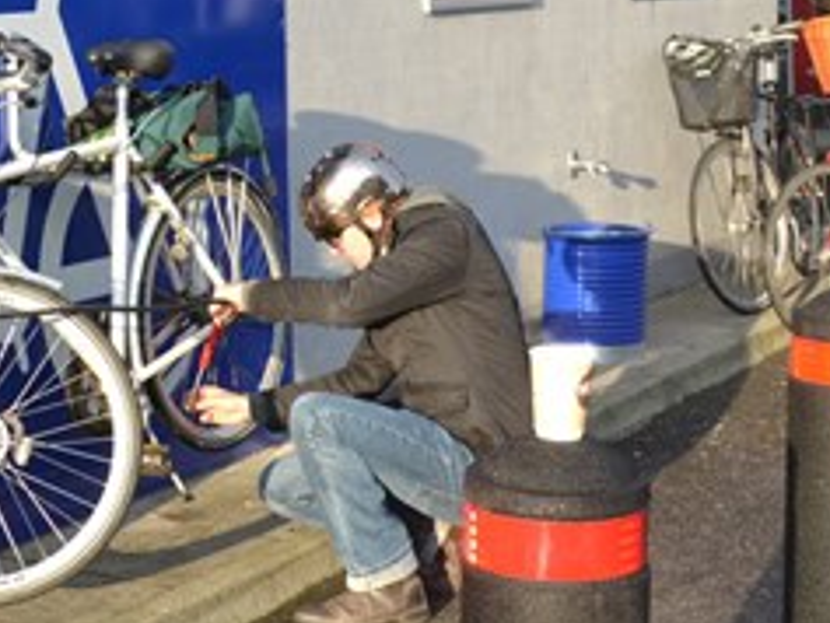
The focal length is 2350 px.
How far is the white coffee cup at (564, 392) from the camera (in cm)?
402.0
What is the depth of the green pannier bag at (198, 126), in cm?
624.6
